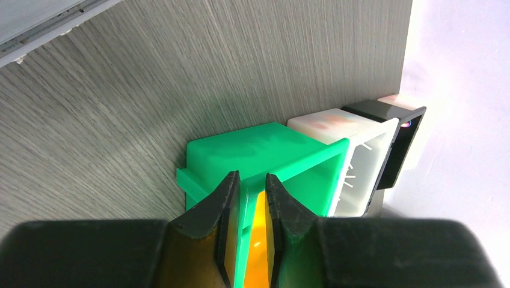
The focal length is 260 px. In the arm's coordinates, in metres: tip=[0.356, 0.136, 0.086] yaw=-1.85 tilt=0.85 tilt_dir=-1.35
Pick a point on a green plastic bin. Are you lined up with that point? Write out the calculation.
Green plastic bin: pixel (259, 150)
Spot straight below the gripper: (216, 156)
Error right in the picture ≈ 0.036 m
Error up in the picture ≈ -0.008 m (as if seen from straight overhead; perspective puts the point's pixel above the landing spot)
Picture right, in the arm's axes = (cos(yaw), sin(yaw)) = (cos(-1.85), sin(-1.85)) = (-0.276, -0.961)
Picture up, in the arm's axes = (-sin(yaw), cos(yaw)) = (0.961, -0.276)
Move = error right * picture right + error up * picture up = 0.036 * (-0.276, -0.961) + (-0.008) * (0.961, -0.276) = (-0.018, -0.032) m
Target = tip + move = (0.356, 0.136) + (-0.018, -0.032) = (0.338, 0.104) m
Distance to move = sqrt((-0.018)^2 + (-0.032)^2) = 0.037 m
Lined up (within 0.02 m)? 0.037 >= 0.02, so no
